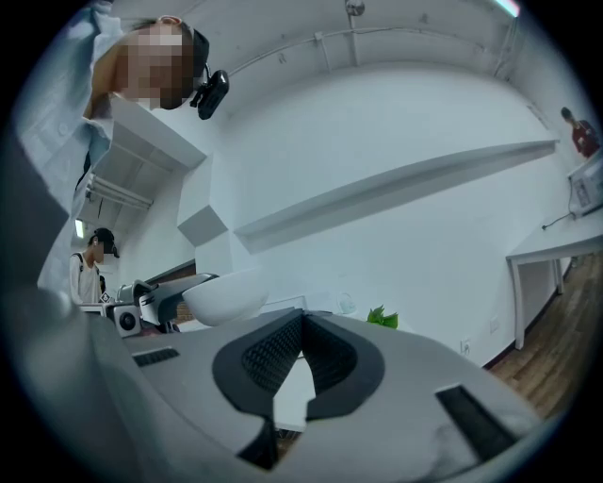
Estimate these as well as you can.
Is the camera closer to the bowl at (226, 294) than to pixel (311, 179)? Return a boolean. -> true
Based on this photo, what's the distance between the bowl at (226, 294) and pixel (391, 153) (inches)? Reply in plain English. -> A string stretched from the bowl at (226, 294) to pixel (391, 153) would measure 37.6 inches.
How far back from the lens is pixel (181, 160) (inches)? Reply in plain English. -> The estimated depth of pixel (181, 160) from the camera is 33.4 inches.
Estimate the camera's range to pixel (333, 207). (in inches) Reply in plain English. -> Pixel (333, 207) is at a depth of 34.0 inches.
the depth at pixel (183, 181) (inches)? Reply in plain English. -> The distance from the camera to pixel (183, 181) is 38.4 inches.
